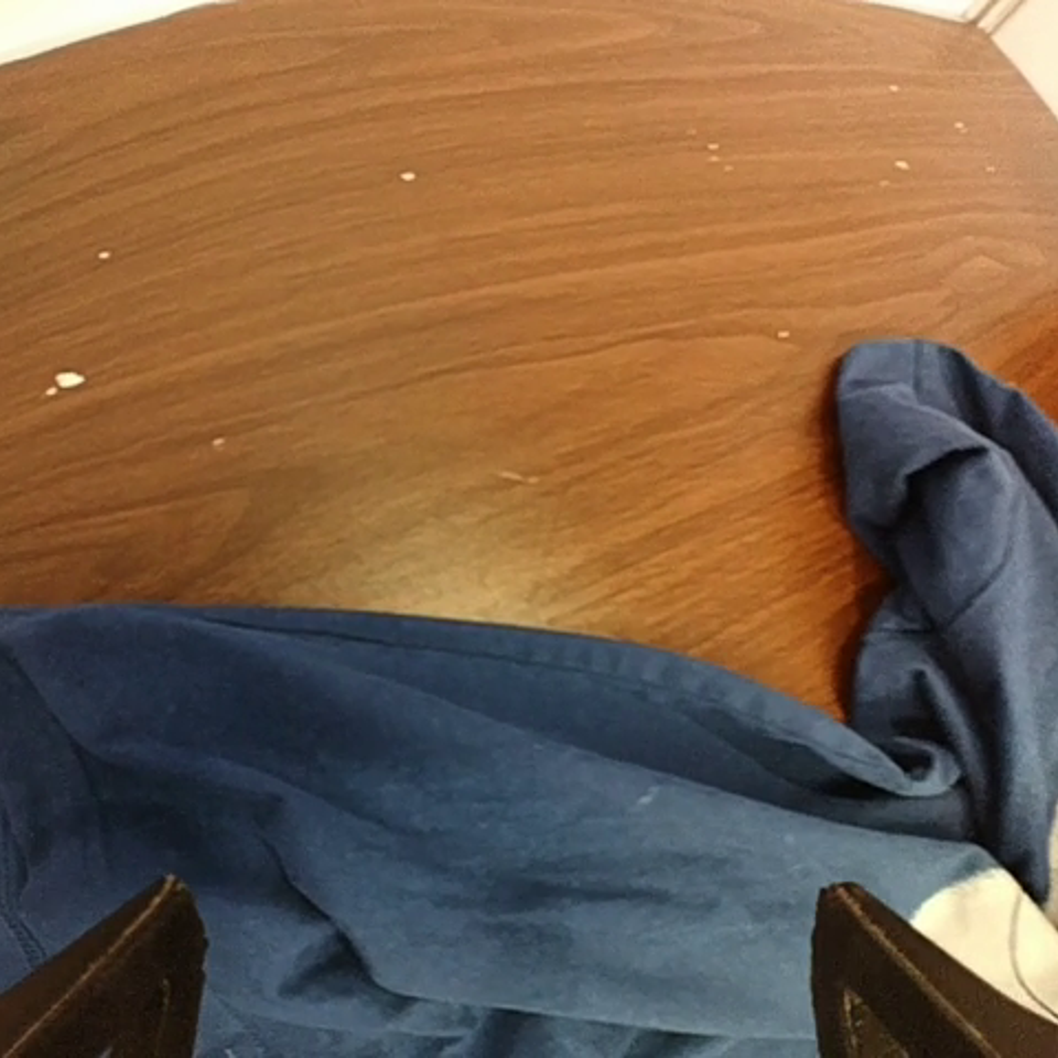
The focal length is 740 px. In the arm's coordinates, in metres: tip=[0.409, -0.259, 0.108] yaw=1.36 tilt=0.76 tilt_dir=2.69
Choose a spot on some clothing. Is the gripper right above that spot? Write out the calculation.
Clothing: at (452, 838)
Spot straight below the gripper: (435, 871)
Gap right in the picture ≈ 0.006 m
Gap up in the picture ≈ 0.007 m
Picture right, in the arm's axes = (cos(yaw), sin(yaw)) = (cos(1.36), sin(1.36)) = (0.209, 0.978)
Picture up, in the arm's axes = (-sin(yaw), cos(yaw)) = (-0.978, 0.209)
Move = gap right × picture right + gap up × picture up = 0.006 × (0.209, 0.978) + 0.007 × (-0.978, 0.209) = (-0.006, 0.007) m
Goal = tip + move = (0.409, -0.259) + (-0.006, 0.007) = (0.403, -0.252) m
Distance to move = √((-0.006)² + 0.007²) = 0.009 m
Lined up (within 0.02 m)? 0.009 < 0.02, so yes
